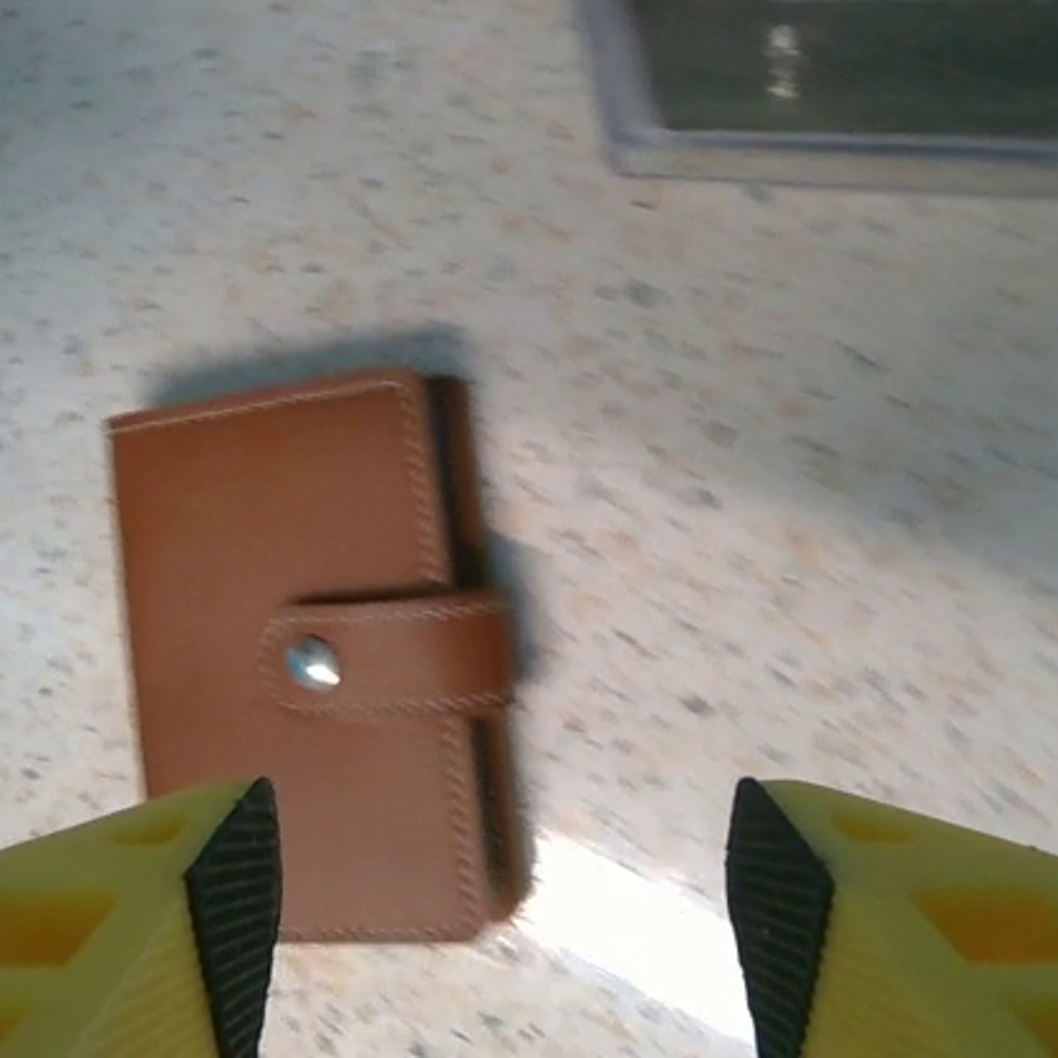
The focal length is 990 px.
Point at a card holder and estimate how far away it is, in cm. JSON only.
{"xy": [319, 627], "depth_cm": 17.9}
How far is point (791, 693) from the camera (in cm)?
17.0
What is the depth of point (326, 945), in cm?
20.1
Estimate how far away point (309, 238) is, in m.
0.203
